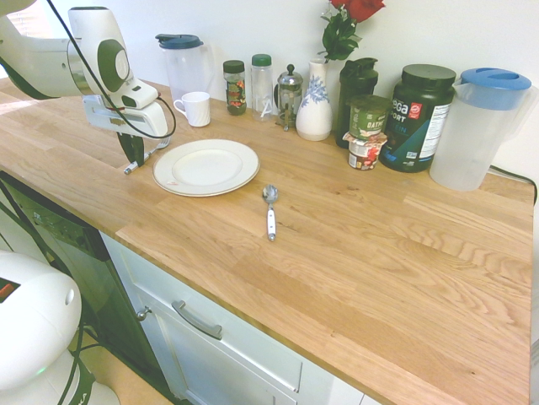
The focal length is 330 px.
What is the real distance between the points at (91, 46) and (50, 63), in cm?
7.0
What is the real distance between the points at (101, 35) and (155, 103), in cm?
16.3
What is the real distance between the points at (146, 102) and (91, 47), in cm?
14.8
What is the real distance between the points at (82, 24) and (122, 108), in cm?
17.4
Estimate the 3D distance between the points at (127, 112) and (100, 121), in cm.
9.7
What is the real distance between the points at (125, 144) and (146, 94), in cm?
16.4
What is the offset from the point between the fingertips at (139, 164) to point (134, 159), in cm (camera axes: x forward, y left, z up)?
-1.5, 0.6, 0.9
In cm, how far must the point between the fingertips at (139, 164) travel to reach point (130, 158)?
2.7
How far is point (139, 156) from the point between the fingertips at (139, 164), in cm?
3.5
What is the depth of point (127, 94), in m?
0.671
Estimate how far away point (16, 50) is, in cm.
50.6
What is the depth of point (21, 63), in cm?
52.7
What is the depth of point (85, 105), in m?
0.746
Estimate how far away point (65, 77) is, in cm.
55.4
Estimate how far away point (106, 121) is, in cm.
75.6
